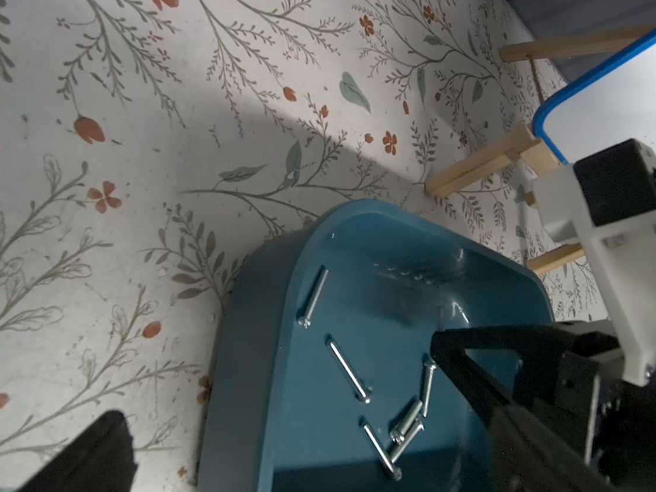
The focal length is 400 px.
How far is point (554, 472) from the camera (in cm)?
7.3
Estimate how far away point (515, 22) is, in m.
0.455
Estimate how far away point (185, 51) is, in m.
0.188
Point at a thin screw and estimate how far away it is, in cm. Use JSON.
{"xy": [361, 390], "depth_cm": 22.7}
